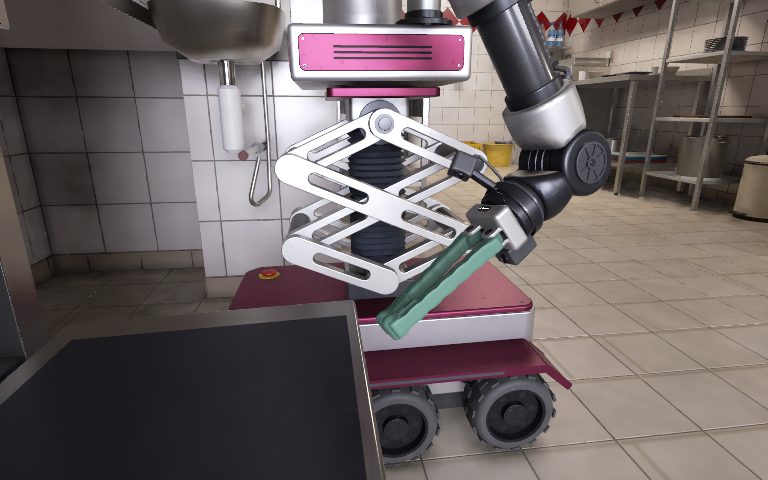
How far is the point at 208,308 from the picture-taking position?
4.727ft

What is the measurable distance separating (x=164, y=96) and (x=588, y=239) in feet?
6.751

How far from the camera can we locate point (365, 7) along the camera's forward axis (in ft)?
2.385

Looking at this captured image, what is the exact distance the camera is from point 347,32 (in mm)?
632

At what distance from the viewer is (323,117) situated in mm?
1399

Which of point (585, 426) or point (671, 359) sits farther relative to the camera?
point (671, 359)

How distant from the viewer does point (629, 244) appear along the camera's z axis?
2160 millimetres

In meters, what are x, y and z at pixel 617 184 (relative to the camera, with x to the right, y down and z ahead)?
(1.839, -0.437, 3.394)

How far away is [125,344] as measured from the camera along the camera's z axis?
0.517m

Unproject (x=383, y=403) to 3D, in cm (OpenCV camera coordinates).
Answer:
(-0.1, 28.5, 75.3)

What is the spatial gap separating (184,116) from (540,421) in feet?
5.151

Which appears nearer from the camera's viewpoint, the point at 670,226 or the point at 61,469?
the point at 61,469

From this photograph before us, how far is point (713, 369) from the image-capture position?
43.81 inches

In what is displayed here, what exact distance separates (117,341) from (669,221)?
2.946 metres

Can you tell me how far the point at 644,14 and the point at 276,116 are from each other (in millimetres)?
4026

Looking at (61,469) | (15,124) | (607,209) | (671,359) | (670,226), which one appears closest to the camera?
(61,469)

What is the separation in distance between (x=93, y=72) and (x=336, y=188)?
992 millimetres

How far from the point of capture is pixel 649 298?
153.5cm

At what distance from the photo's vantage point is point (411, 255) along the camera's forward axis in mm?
834

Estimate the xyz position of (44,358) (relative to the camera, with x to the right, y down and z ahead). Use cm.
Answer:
(-38.9, 13.6, 49.4)

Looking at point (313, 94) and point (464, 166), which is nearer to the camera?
point (464, 166)

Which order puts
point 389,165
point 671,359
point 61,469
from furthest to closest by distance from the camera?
point 671,359 > point 389,165 > point 61,469

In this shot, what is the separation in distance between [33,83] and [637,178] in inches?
173.44
